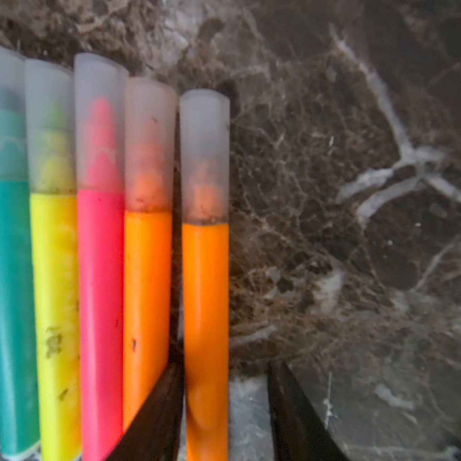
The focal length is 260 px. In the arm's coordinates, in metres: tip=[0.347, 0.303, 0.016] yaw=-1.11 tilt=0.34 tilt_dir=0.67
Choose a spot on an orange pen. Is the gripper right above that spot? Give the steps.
Orange pen: at (150, 101)
Where the gripper would land: (226, 376)
Offset right in the picture ~ -0.021 m
Offset up in the picture ~ 0.088 m
Picture right, in the arm's axes = (cos(yaw), sin(yaw)) = (cos(-1.11), sin(-1.11)) = (0.445, -0.896)
Picture up, in the arm's axes = (-sin(yaw), cos(yaw)) = (0.896, 0.445)
Move = offset right * picture right + offset up * picture up = -0.021 * (0.445, -0.896) + 0.088 * (0.896, 0.445) = (0.070, 0.058) m
Goal = tip + move = (0.347, 0.303) + (0.070, 0.058) = (0.417, 0.361) m
Length of the move = sqrt(0.070**2 + 0.058**2) = 0.091 m
Lined up (within 0.02 m)? 0.091 >= 0.02, so no
